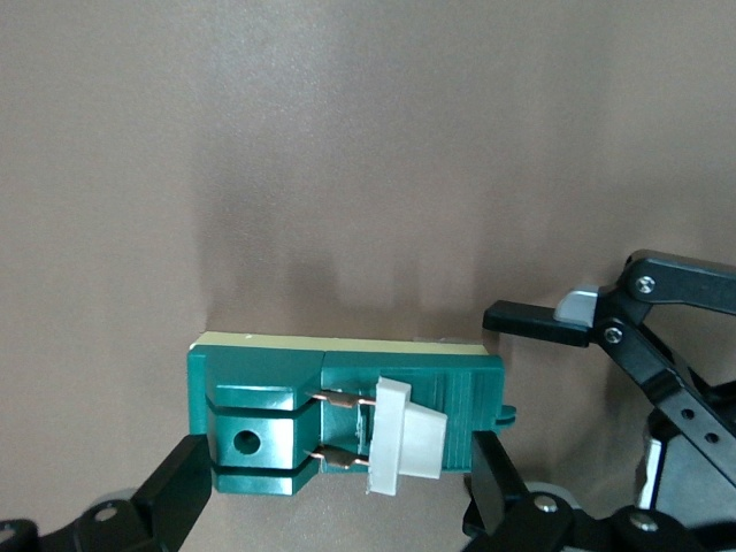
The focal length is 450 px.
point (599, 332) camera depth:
14.4 cm
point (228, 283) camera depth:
18.2 cm
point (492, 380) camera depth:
15.9 cm
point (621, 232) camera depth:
17.9 cm
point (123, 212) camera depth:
17.7 cm
